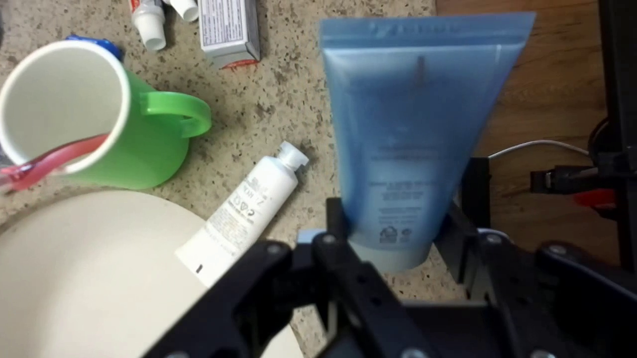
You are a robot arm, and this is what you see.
which one closer to camera, the point at (347, 272) or the green mug at pixel (159, 144)? point at (347, 272)
which one closer to camera, the white tube at pixel (244, 214) or the pink toothbrush at pixel (75, 150)? pink toothbrush
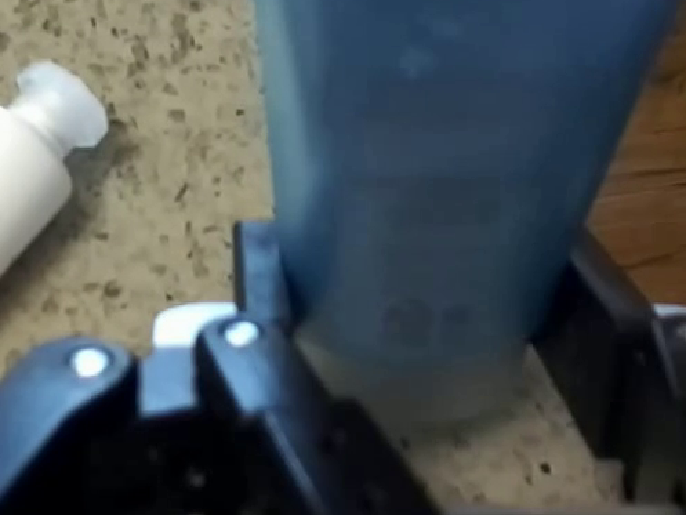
which one closer to camera, the point at (28, 15) or the point at (652, 311)? point at (652, 311)
which one closer to camera, the point at (516, 396) or the point at (293, 471)? point at (293, 471)
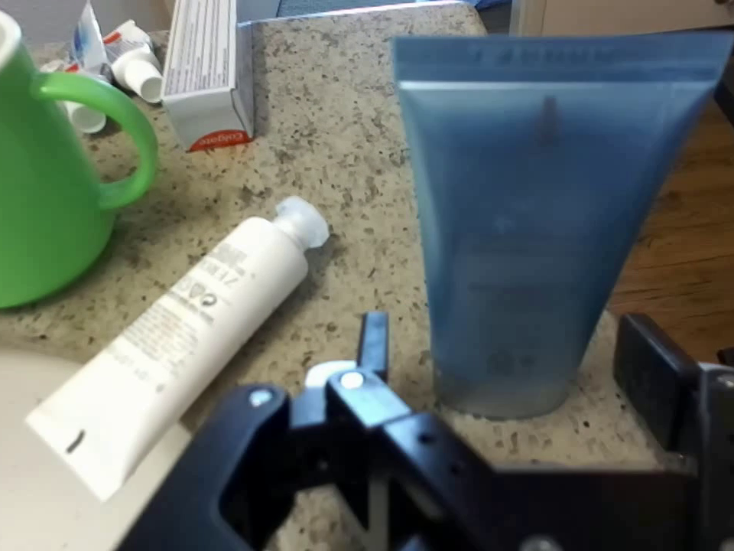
which one closer to camera, the grey tube at pixel (524, 206) or the white tube at pixel (186, 329)? grey tube
which one closer to camera, the point at (453, 298) or the point at (236, 175)? point at (453, 298)
